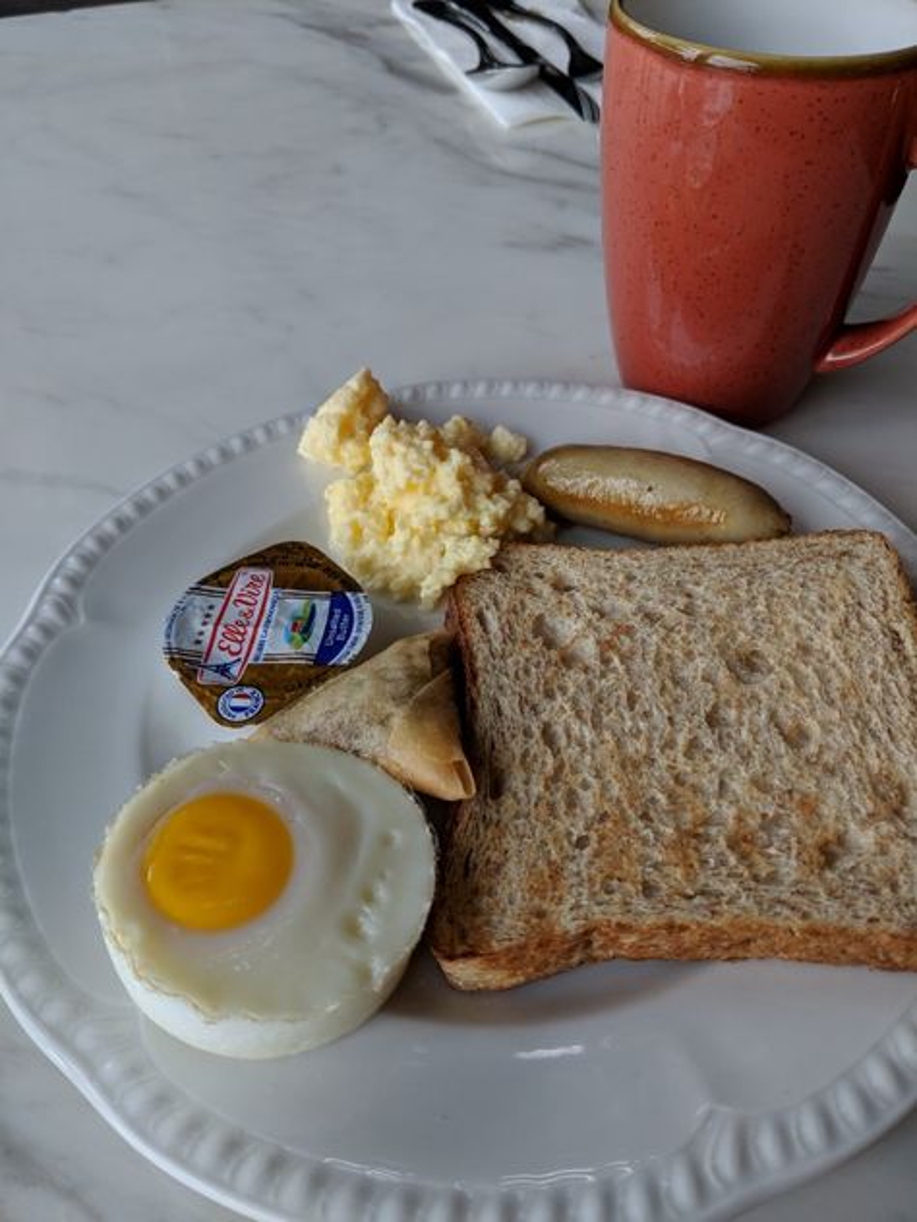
Input: The blue and white label at (x=266, y=631) or the egg yolk at (x=217, y=861): which one is nearer the camera? Tell me briefly.
Output: The egg yolk sits closer.
Input: i need the depth for pixel (x=850, y=393)
Tell me briefly.
Output: I'd estimate 512 mm.
Input: When you look at this picture and think about how far things are from the camera, which would you say is nearer, the fried egg at (x=264, y=896) or the scrambled egg at (x=416, y=492)? Tell me briefly.
Output: The fried egg is closer.
Input: Let me check the distance from the butter packet foil lid at (x=266, y=631) to the egg yolk at (x=217, y=861). Tell me briefly.
Output: They're about 88 mm apart.
Input: Give the depth of the butter packet foil lid at (x=266, y=631) relative to the camera. Tell me briefly.
Output: That's 429 mm.
